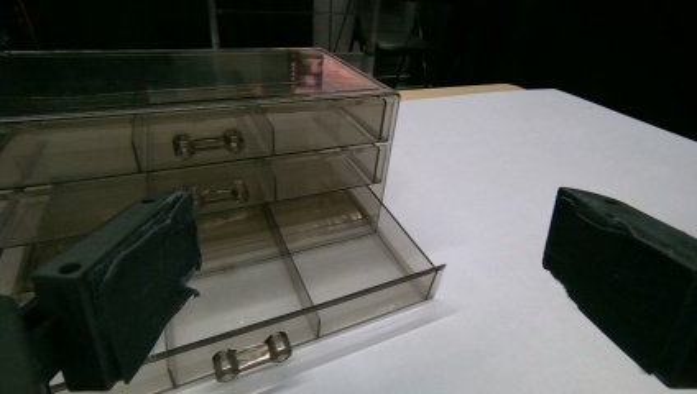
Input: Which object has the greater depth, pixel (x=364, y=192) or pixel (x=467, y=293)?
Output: pixel (x=364, y=192)
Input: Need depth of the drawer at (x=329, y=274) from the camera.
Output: 0.235 metres
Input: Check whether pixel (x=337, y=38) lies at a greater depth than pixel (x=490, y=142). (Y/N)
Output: Y
